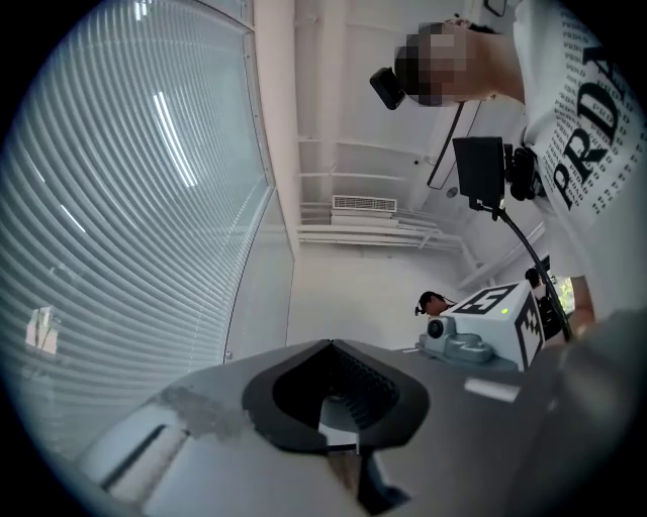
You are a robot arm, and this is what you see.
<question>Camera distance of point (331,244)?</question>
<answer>The depth is 237.0 centimeters.</answer>
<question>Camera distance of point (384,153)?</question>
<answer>The depth is 146.6 centimeters.</answer>
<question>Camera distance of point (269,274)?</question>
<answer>The depth is 106.6 centimeters.</answer>
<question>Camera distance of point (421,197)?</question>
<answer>The depth is 189.2 centimeters.</answer>
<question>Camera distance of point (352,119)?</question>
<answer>The depth is 119.1 centimeters.</answer>
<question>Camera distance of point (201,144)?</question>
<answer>The depth is 32.6 centimeters.</answer>
